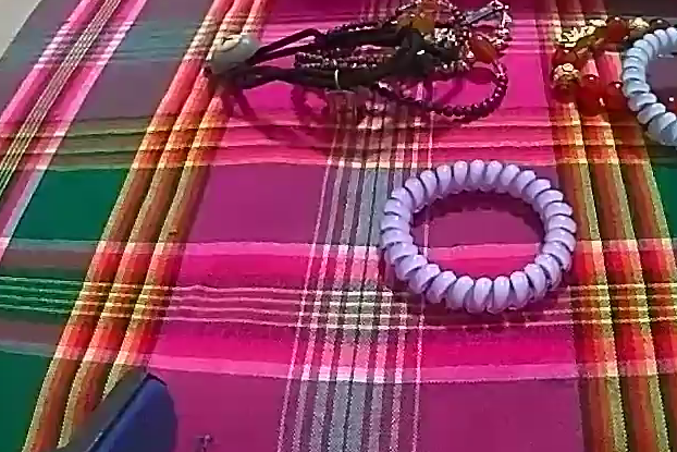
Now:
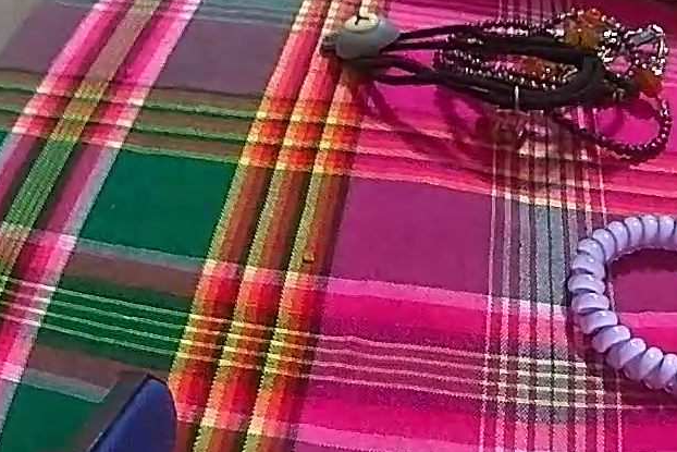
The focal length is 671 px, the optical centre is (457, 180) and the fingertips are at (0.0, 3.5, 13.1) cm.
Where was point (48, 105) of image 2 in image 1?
out of view
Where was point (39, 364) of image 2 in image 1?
out of view
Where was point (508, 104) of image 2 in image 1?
[335, 87]
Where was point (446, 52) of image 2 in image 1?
[298, 55]
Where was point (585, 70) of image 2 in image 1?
[403, 48]
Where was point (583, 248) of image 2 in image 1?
[394, 196]
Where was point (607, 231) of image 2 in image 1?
[418, 180]
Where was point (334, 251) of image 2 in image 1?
[193, 223]
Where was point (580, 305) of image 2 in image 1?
[384, 242]
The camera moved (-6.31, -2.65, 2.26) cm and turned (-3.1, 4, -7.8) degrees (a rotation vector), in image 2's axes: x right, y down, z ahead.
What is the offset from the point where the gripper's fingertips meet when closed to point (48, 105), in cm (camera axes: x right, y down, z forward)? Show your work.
Match in image 1: out of view, so can't triangulate
Depth ≈ 18.0 cm
Right of the camera ≈ -12.7 cm
Down from the camera ≈ -2.4 cm
From the fingertips = (right, down, depth) - fingertips = (-12.7, -2.4, 18.0) - (0.0, 3.5, 13.1) = (-12.7, -5.9, 4.9) cm
Between the fingers? no
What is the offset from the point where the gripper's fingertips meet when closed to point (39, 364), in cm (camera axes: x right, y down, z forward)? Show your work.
Match in image 1: out of view, so can't triangulate
Depth ≈ 13.0 cm
Right of the camera ≈ -9.7 cm
Down from the camera ≈ 4.3 cm
From the fingertips = (right, down, depth) - fingertips = (-9.7, 4.3, 13.0) - (0.0, 3.5, 13.1) = (-9.7, 0.8, -0.1) cm
Between the fingers? no
